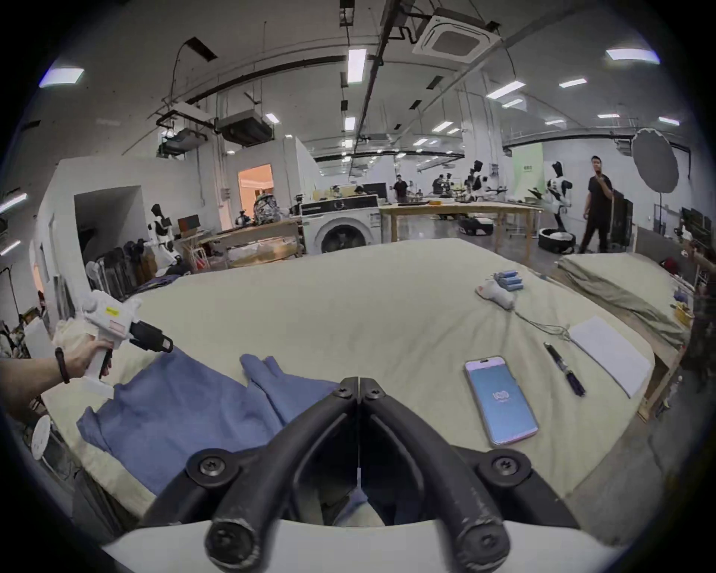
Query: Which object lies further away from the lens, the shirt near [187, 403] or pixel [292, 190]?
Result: Pixel [292, 190] is further away.
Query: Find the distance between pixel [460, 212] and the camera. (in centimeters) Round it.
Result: Maybe 159 centimetres.
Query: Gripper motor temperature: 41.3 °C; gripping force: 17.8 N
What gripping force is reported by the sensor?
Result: 17.8 N
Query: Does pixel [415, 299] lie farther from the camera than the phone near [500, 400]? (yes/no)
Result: yes
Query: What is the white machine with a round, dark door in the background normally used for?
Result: It is normally used for washing clothes.
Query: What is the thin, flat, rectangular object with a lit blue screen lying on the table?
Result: A smartphone
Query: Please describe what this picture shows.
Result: The picture shows a robot gripper over a table covered with a pale cloth, on which lie a blue fabric item, a phone, a pen and a white sheet, while a hand holds a white device at the left and people and robots appear in a large workshop behind.
